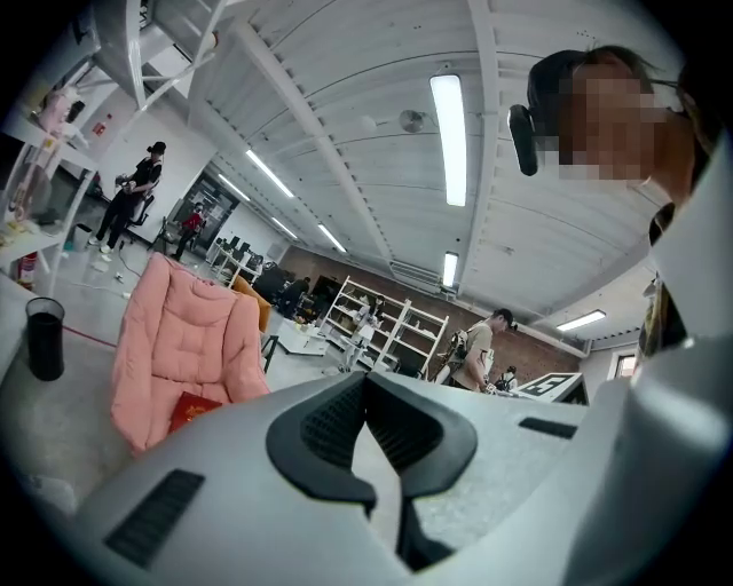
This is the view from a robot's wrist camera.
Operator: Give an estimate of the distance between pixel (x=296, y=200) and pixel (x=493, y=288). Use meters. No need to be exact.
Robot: 5.1 m
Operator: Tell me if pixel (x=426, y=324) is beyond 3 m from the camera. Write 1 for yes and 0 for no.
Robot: 1
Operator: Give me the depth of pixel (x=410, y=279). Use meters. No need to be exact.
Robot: 4.5 m
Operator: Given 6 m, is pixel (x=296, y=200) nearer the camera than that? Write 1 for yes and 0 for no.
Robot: 1
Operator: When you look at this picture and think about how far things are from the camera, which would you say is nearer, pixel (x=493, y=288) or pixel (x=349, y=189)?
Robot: pixel (x=349, y=189)
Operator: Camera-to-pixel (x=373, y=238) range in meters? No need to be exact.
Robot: 3.7 m
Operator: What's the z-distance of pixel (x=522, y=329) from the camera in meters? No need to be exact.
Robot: 3.3 m
